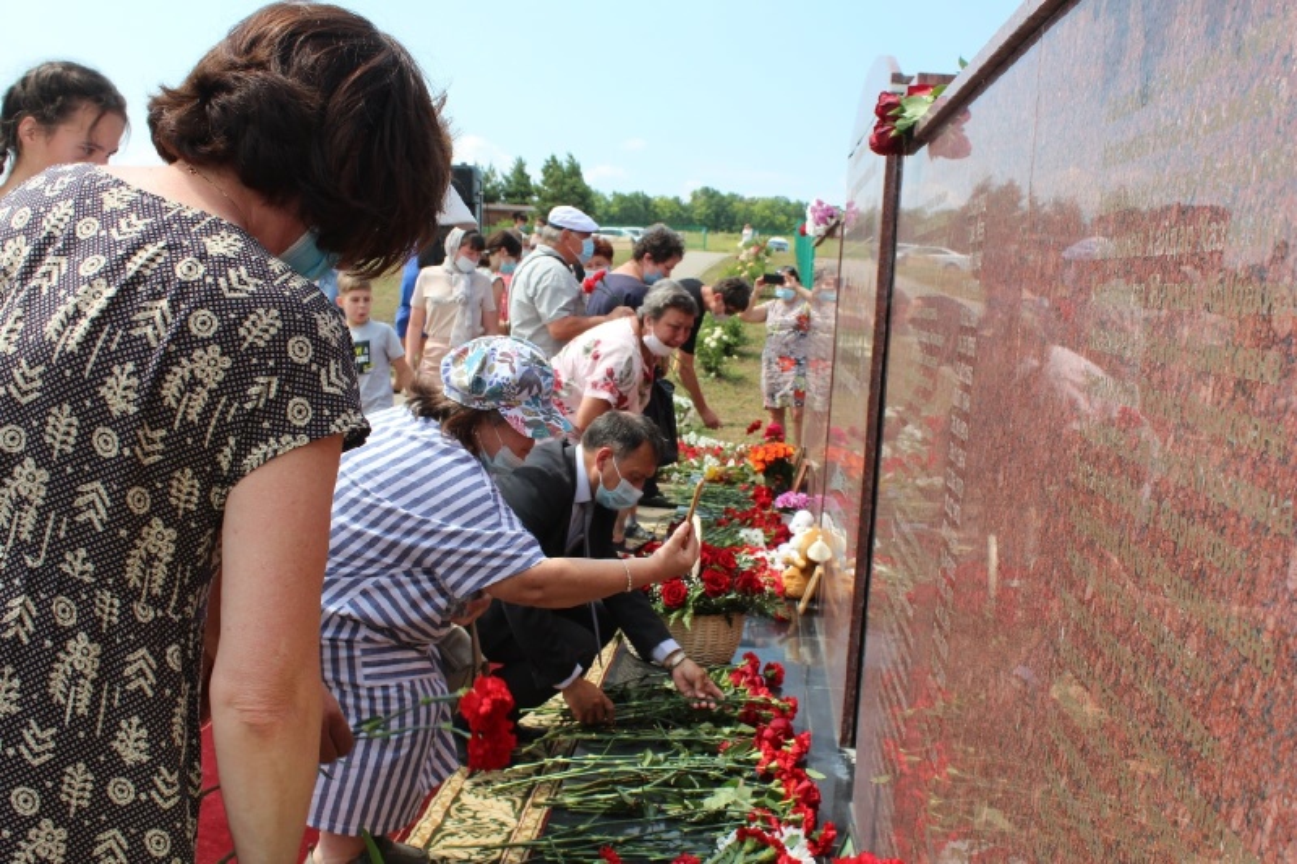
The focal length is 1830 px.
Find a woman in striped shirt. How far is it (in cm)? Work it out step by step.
Pixel: (436, 576)
Endpoints: (339, 863), (514, 342)
Size in the image = √((514 − 339)² + (863 − 342)²) = 550 px
Real size ≈ 118.6 cm
Depth = focal length × real size / size in the image = 1830 × 118.6 / 550 = 394.6 cm
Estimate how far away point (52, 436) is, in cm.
272.9
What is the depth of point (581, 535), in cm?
470.9
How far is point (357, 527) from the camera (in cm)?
392.9
